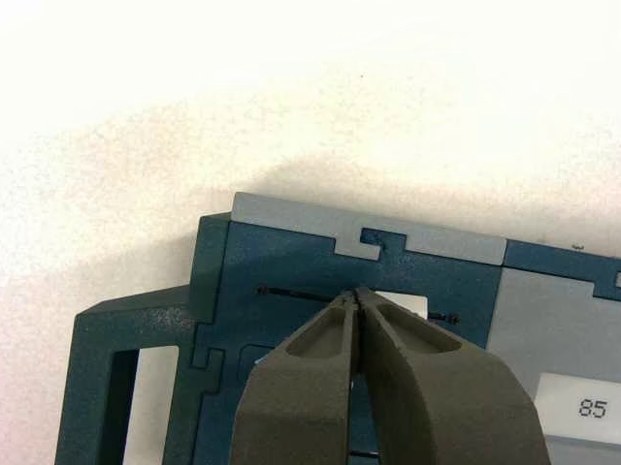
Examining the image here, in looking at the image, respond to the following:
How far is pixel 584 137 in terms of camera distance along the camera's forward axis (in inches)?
9.28

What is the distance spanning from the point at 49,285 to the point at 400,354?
0.707 feet

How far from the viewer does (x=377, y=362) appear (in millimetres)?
110

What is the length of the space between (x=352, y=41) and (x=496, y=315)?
161 millimetres

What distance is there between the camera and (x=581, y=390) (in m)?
0.156

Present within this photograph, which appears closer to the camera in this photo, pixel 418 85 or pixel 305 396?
pixel 305 396

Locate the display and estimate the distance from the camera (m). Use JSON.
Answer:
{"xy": [594, 410], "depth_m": 0.157}

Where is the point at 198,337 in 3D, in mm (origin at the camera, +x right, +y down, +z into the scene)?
(-39, 37, 148)

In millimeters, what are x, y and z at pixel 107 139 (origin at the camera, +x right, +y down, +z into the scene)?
(-107, -49, 227)

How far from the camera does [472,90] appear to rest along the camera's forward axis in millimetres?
231

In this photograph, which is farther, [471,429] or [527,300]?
[527,300]

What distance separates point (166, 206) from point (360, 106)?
11.9 centimetres

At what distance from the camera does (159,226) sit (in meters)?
0.231

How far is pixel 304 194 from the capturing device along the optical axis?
0.763 feet

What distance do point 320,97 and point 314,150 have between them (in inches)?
1.14

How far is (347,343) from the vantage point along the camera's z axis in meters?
0.095

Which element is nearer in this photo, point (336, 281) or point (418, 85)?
point (336, 281)

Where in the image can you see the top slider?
[404,303]

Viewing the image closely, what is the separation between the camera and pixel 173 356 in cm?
23.6
